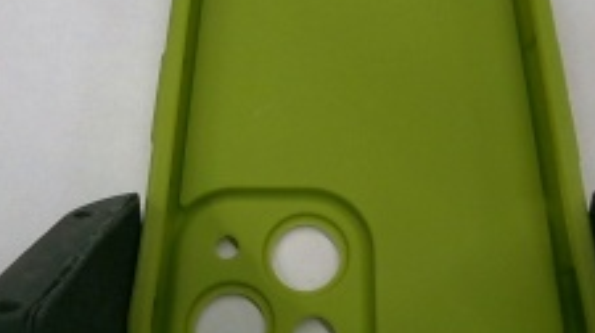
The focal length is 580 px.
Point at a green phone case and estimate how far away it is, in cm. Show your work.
Location: (363, 117)
Opposite edges: (154, 148), (575, 148)
Apparent size = 575 - 154 = 421 px
Physical size ≈ 6.7 cm
Depth = focal length × physical size / apparent size = 580 × 6.7 / 421 = 9.2 cm
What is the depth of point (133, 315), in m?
0.084
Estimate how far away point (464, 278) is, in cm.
9.0
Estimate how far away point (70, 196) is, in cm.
11.0
